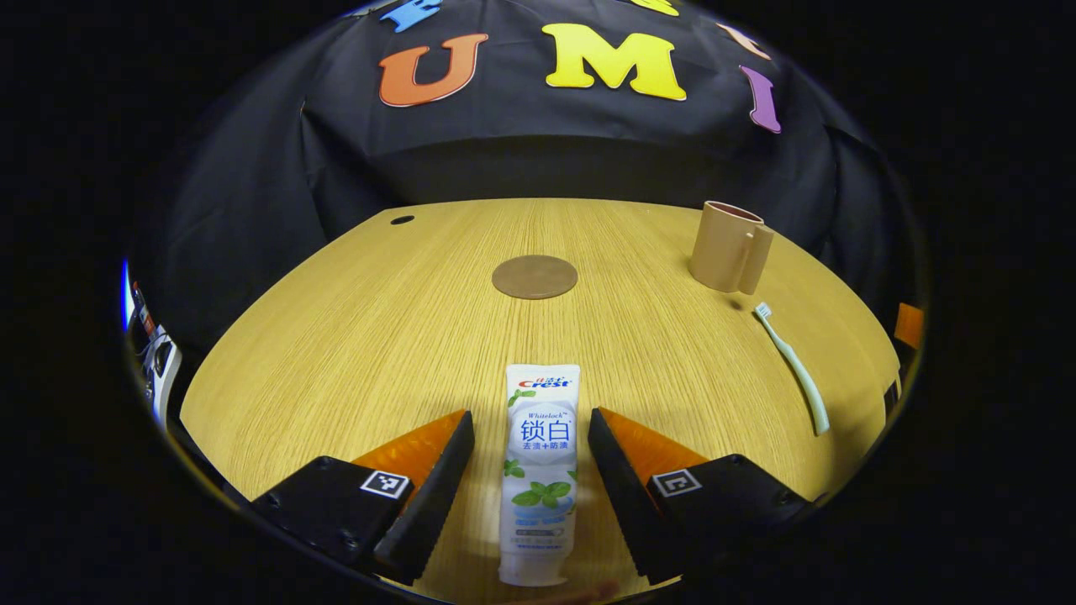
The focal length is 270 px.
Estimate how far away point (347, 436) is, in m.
0.116
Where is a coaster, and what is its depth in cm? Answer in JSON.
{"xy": [535, 276], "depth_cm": 26.1}
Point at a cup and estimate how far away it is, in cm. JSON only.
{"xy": [728, 257], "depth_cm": 20.8}
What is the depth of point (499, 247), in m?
0.328
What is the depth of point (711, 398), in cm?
13.8
